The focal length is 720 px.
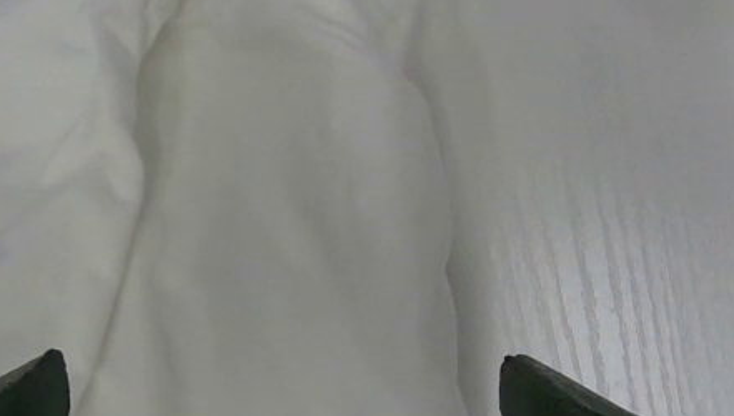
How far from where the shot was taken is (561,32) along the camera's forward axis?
0.220 m

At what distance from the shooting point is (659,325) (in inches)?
8.39

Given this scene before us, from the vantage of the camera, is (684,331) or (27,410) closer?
(27,410)

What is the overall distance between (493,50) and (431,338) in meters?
0.087

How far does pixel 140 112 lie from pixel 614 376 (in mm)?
166

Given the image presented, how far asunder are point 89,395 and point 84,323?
23 millimetres

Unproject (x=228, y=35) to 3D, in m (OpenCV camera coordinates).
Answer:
(-0.044, -0.053, 0.227)

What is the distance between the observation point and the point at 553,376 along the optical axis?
129mm

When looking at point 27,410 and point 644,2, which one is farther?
point 644,2

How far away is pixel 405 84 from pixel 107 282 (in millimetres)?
112

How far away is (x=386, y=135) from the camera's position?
0.222 m

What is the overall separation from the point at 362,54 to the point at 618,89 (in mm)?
75

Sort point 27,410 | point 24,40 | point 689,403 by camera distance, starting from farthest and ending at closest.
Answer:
1. point 24,40
2. point 689,403
3. point 27,410

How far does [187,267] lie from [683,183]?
0.489ft

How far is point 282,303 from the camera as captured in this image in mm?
220

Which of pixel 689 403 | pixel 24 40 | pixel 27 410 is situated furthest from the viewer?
pixel 24 40

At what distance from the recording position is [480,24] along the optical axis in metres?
0.222

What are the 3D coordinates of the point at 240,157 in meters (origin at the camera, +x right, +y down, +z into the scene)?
(-0.040, -0.016, 0.224)

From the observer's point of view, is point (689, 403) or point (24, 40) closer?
point (689, 403)

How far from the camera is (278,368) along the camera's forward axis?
0.719 feet

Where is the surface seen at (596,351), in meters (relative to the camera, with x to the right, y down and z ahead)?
(0.066, 0.042, 0.214)

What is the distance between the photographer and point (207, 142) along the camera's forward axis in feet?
0.739

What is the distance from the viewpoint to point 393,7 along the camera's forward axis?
0.734ft
